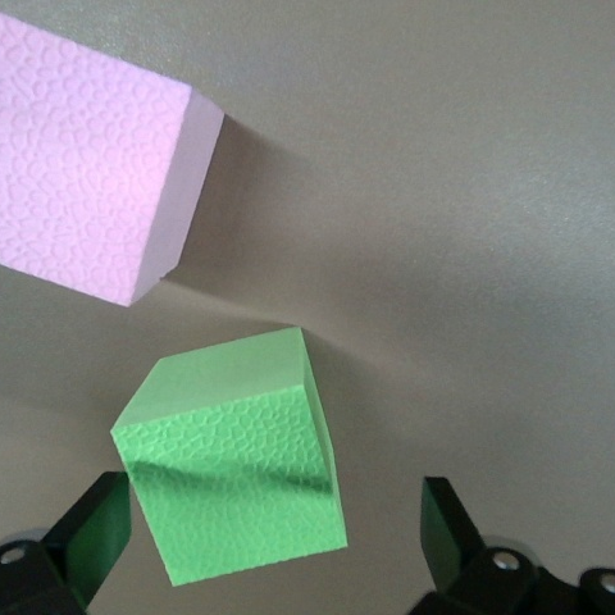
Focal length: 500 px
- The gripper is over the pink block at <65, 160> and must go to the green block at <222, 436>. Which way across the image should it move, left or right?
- right
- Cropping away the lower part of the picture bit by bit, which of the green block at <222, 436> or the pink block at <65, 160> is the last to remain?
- the pink block
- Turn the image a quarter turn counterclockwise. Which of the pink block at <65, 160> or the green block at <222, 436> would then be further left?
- the pink block
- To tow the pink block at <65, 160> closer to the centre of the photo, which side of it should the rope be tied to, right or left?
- right
